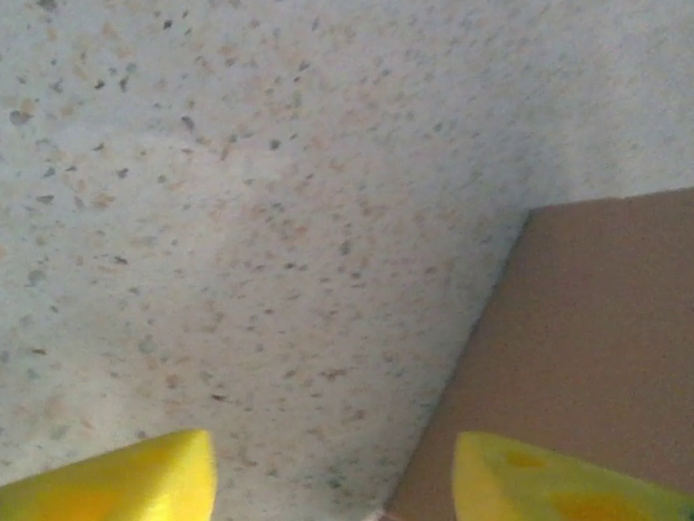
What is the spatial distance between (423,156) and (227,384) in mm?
104

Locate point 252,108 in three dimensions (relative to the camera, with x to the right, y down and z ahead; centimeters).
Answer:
(-2.5, -4.0, 13.5)

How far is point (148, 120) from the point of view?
11.6 cm

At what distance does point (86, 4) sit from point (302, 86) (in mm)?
58

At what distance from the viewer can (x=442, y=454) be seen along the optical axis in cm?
18.1

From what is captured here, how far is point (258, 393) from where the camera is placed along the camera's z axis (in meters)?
0.140

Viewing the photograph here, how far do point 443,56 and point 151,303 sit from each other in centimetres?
13.8

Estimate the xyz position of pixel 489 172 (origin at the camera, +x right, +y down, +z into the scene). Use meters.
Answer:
(0.058, -0.036, 0.216)

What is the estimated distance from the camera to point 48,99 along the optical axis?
0.333 ft

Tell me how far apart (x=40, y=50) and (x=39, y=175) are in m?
0.025

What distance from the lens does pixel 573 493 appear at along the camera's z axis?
7.0cm

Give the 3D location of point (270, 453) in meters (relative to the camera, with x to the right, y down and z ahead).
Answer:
(-0.022, 0.054, 0.144)

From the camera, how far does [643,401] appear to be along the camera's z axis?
0.149 m

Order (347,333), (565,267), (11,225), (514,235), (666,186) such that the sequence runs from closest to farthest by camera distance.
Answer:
1. (11,225)
2. (347,333)
3. (565,267)
4. (514,235)
5. (666,186)

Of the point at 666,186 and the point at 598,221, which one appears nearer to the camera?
the point at 598,221

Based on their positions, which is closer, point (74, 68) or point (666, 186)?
point (74, 68)

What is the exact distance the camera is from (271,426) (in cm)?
14.4

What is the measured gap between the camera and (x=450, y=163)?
197mm

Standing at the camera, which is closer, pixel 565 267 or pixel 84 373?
pixel 84 373

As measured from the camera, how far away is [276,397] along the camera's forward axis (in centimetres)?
14.5

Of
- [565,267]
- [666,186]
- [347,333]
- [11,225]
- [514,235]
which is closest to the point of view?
[11,225]

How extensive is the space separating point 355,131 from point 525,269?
10.1 centimetres

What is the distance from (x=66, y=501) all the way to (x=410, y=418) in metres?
0.136
